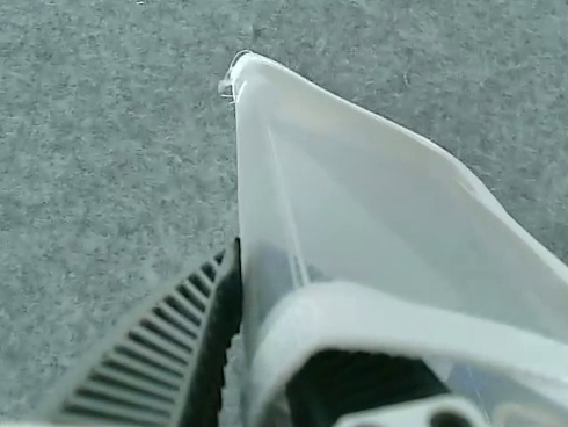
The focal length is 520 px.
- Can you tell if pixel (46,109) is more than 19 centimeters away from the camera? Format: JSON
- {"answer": true}
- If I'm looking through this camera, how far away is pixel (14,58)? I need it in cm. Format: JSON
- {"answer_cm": 32.0}
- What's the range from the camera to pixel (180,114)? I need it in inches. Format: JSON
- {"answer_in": 12.5}
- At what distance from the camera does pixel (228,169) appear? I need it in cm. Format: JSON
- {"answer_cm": 30.7}
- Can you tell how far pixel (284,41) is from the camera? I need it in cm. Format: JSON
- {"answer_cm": 34.1}
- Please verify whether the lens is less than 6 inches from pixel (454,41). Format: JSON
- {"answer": false}
